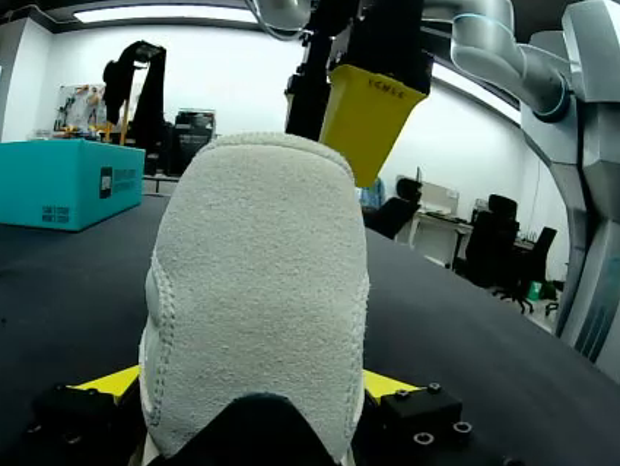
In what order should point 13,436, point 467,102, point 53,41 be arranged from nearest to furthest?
point 13,436, point 53,41, point 467,102

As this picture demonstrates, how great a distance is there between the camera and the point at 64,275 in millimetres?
221

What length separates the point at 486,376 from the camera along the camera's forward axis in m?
0.204

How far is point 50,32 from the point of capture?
6.895ft

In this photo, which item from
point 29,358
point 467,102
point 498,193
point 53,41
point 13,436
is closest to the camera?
point 13,436

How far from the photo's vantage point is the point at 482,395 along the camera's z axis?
177 mm

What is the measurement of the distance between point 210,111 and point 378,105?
9.449 ft

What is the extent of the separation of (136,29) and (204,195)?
380.5 centimetres

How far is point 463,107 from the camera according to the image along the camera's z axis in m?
3.582

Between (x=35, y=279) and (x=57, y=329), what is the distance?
0.324 feet

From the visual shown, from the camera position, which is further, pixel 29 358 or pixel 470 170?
pixel 470 170

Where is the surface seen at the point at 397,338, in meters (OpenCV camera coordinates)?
(0.079, 0.089, 0.251)

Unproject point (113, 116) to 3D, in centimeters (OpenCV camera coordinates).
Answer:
(-146.4, -94.5, 190.1)

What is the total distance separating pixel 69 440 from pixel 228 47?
351.5cm

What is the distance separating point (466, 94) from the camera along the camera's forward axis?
136.99 inches

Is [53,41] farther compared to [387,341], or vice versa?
[53,41]

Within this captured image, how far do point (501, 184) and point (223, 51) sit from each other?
161.73 inches

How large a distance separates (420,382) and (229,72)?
10.923ft

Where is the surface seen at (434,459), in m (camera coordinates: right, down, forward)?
(0.037, 0.058, 0.061)

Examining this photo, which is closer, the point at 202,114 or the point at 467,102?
the point at 202,114

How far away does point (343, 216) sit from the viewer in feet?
0.303

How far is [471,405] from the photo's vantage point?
0.165m

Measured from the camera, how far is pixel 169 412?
0.217 ft
